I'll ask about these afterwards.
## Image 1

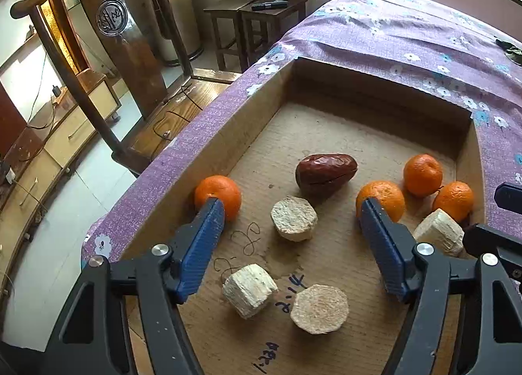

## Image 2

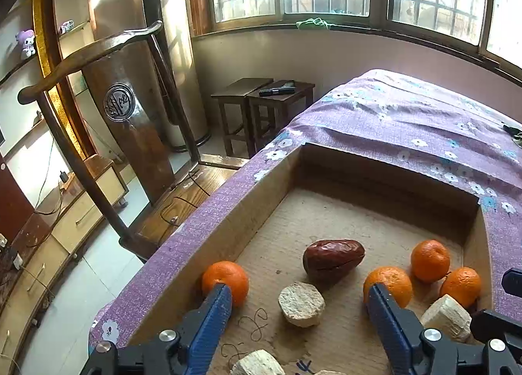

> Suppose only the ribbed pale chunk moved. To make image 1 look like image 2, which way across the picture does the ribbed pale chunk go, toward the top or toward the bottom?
toward the bottom
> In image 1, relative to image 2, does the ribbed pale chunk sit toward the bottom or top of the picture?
top
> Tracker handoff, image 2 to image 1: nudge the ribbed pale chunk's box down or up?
up
